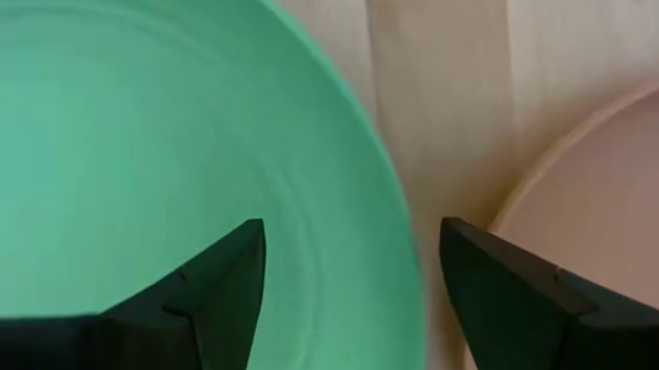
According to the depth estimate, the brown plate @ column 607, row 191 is 15 centimeters from the camera.
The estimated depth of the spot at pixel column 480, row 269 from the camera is 9 centimeters.
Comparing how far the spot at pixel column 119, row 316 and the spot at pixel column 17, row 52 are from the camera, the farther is the spot at pixel column 17, row 52.
